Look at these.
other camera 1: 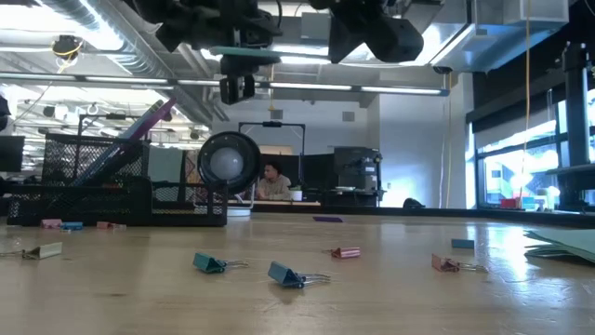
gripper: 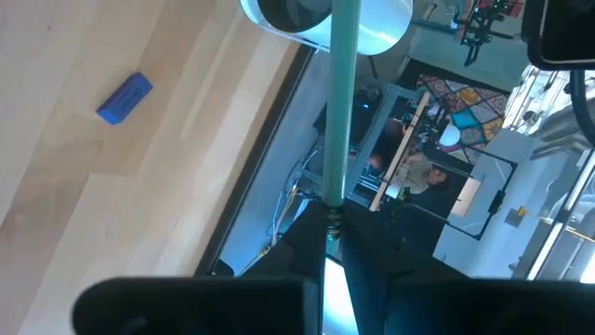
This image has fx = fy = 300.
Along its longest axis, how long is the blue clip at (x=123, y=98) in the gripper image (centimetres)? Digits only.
5.1
